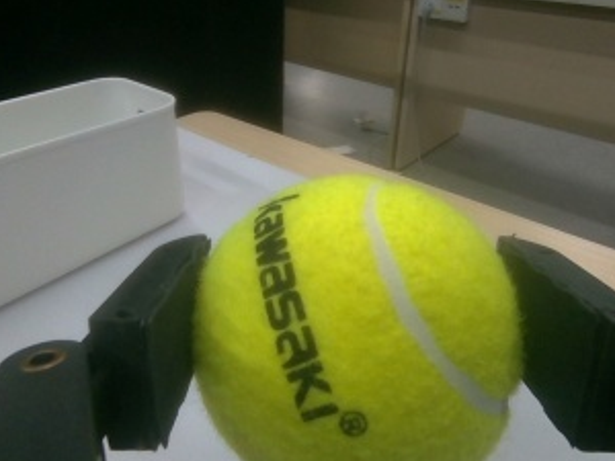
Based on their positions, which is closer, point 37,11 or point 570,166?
point 37,11

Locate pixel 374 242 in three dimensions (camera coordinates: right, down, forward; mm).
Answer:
(11, 2, 73)

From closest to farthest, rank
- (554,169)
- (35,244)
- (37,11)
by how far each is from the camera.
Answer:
(35,244) < (37,11) < (554,169)

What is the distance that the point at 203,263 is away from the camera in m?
0.091

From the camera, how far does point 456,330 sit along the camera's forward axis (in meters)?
0.071

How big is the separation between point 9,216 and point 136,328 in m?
0.243

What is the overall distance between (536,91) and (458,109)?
0.708m

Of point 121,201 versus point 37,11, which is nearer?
point 121,201

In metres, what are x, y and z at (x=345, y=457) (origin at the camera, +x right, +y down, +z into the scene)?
(0.006, 0.036, 0.070)

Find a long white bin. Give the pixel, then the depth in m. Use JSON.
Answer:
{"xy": [9, 203], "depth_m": 0.255}

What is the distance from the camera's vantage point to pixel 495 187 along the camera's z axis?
1.891 m

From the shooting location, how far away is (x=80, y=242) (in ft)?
0.984

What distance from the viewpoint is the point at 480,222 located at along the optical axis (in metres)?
0.403

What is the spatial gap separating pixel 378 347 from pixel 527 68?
165.5 cm

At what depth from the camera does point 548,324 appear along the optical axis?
7.8cm

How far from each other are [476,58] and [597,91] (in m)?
0.392

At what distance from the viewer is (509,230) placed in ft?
1.279

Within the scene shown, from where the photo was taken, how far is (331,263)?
72 millimetres

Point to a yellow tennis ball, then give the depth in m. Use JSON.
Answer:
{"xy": [359, 328], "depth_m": 0.069}
